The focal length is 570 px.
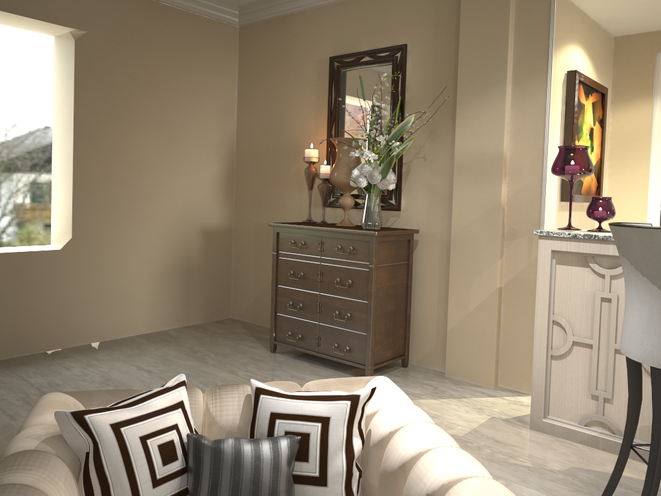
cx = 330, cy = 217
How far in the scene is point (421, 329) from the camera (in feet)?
11.1

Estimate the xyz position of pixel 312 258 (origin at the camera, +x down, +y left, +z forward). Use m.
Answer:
(0.24, 0.10, 3.33)

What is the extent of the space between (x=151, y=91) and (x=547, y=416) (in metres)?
3.08

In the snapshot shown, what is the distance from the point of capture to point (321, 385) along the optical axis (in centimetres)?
135

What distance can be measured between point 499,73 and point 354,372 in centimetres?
180

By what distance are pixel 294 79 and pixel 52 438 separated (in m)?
3.32

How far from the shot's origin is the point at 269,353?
3541 millimetres

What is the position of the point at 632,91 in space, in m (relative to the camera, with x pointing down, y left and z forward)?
(-0.79, -1.90, 3.61)

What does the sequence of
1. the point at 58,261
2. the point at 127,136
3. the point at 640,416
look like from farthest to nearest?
the point at 127,136 → the point at 58,261 → the point at 640,416

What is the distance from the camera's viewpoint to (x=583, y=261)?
238 cm

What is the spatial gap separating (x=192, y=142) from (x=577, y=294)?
9.23 ft

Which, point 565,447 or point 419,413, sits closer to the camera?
point 419,413

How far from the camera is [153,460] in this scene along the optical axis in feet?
3.37

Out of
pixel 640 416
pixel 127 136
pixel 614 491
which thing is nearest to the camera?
pixel 614 491

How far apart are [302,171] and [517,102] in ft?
5.14

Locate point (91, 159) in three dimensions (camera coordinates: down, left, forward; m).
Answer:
(-0.36, 1.49, 3.58)

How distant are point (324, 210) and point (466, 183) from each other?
92cm

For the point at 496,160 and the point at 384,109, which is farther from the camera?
the point at 384,109

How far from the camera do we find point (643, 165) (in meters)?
3.57

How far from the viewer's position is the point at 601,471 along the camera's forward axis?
6.98 ft

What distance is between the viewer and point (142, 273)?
389cm

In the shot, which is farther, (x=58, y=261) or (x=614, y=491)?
(x=58, y=261)

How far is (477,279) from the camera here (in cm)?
307
